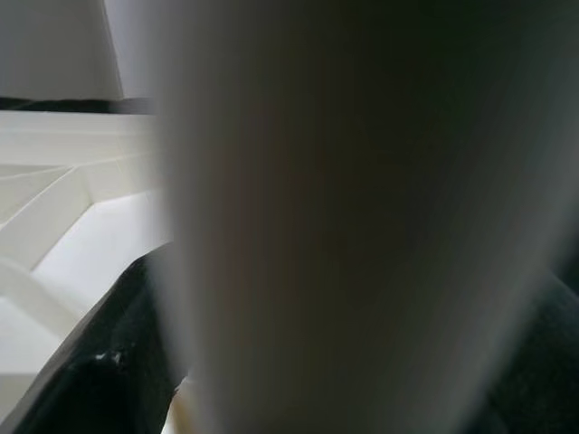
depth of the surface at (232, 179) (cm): 4.6
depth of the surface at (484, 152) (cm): 4.3
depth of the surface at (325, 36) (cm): 3.8
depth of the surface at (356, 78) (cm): 3.9
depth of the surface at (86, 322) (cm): 6.5
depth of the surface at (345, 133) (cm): 4.1
